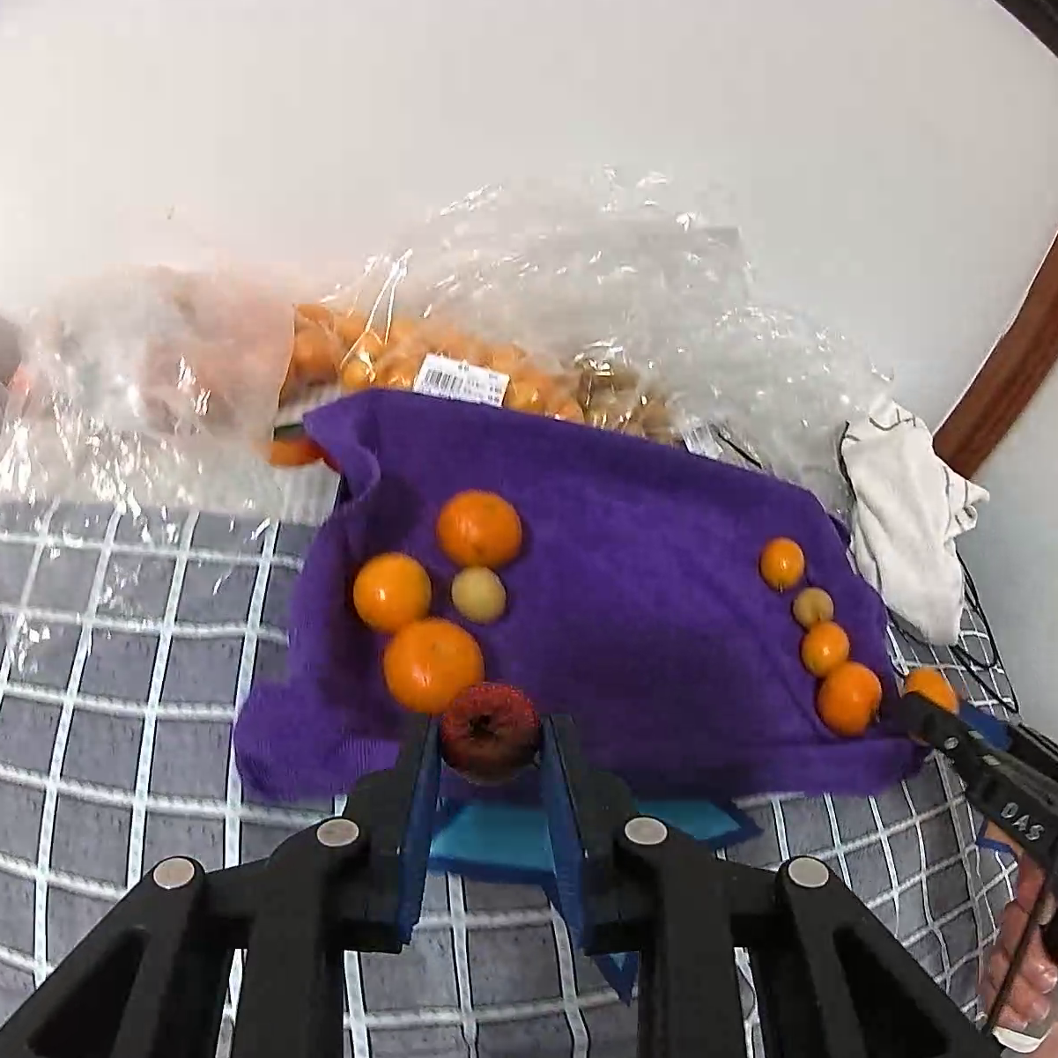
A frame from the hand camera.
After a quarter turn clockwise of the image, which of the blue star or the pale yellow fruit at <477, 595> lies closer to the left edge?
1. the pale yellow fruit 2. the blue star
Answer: 2
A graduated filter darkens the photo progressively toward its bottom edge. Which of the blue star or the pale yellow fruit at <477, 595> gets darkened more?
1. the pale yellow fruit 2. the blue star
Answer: 2
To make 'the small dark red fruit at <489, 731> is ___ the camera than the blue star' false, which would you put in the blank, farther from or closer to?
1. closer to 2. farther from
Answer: 2
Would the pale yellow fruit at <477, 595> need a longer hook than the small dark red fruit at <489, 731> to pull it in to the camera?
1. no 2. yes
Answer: 2
